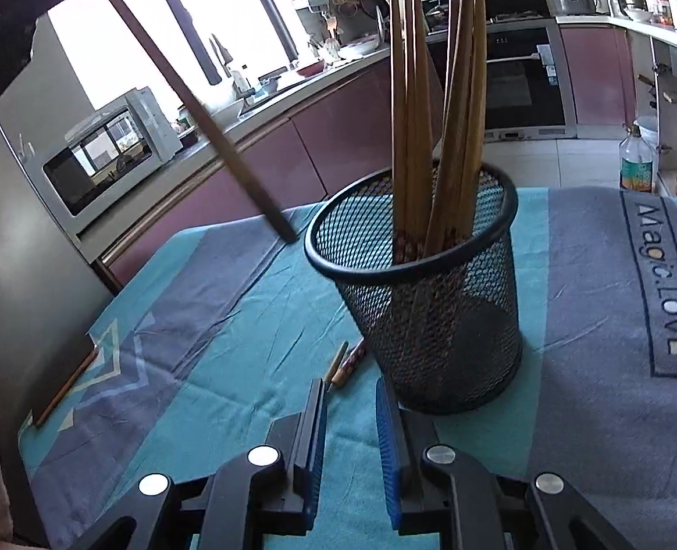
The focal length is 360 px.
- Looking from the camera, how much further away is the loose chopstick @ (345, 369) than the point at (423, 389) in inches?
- approximately 1.9 in
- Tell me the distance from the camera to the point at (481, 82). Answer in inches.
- approximately 5.3 in
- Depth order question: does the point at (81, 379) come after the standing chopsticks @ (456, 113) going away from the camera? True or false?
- true
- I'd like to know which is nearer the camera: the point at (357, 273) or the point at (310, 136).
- the point at (357, 273)
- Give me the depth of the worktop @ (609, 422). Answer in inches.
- approximately 4.7 in
